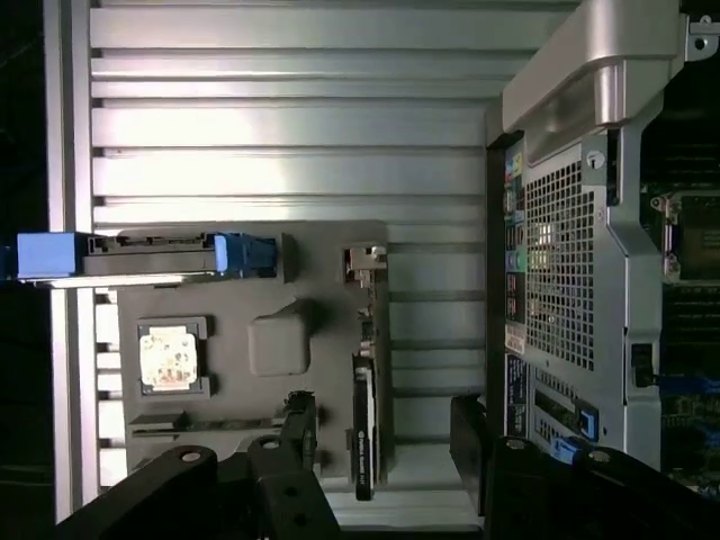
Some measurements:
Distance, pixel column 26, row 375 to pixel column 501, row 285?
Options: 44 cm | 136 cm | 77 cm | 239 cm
136 cm
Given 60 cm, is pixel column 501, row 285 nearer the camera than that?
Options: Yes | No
Yes
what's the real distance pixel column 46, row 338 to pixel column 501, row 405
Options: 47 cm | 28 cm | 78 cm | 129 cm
129 cm
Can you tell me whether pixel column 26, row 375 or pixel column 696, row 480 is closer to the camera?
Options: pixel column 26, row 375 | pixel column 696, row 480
pixel column 696, row 480
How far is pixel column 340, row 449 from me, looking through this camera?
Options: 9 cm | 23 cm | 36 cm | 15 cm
36 cm
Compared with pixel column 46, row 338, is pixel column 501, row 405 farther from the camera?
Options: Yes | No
No
